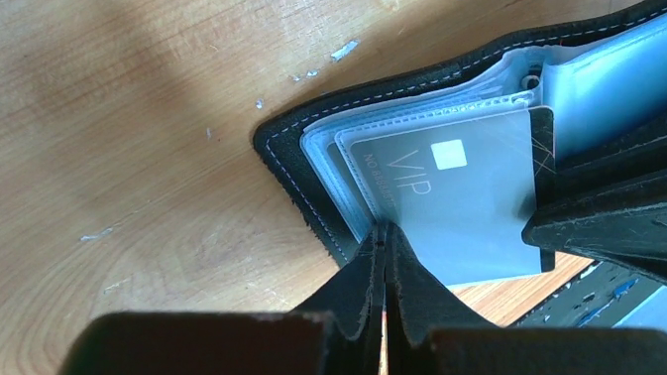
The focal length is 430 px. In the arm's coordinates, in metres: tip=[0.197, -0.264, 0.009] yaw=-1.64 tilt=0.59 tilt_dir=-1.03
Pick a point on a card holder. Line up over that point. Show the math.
Card holder: at (580, 36)
Where the gripper would land: (375, 221)
Error right in the image ≈ 0.038 m
Error up in the image ≈ 0.070 m
Image right, in the arm's axes = (cos(yaw), sin(yaw)) = (cos(-1.64), sin(-1.64)) = (-0.069, -0.998)
Image up, in the arm's axes = (-sin(yaw), cos(yaw)) = (0.998, -0.069)
Move = error right · image right + error up · image up = 0.038 · (-0.069, -0.998) + 0.070 · (0.998, -0.069) = (0.067, -0.043) m
Target = tip + move = (0.197, -0.264) + (0.067, -0.043) = (0.264, -0.307) m
Distance to move = √(0.067² + (-0.043)²) = 0.080 m
Lined up before moving (within 0.02 m)? 0.080 ≥ 0.02, so no
